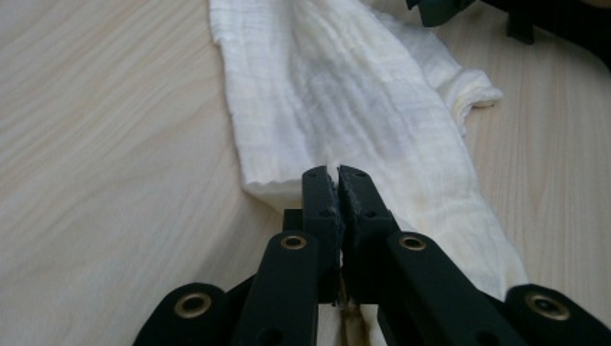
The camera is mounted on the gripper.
Question: Point to the table.
Answer: (108, 144)

Question: Need the farther of pixel (592, 120) and pixel (46, 250) from the camera.
Answer: Pixel (592, 120).

Question: I want to know how far pixel (203, 133) is from pixel (502, 111). Report lengths in cm.
Answer: 18.8 cm.

Question: At which pixel can you see the cloth, and how far away, in cm?
Answer: (346, 92), 14.8 cm

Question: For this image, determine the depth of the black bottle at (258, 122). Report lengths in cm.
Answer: Black bottle not found.

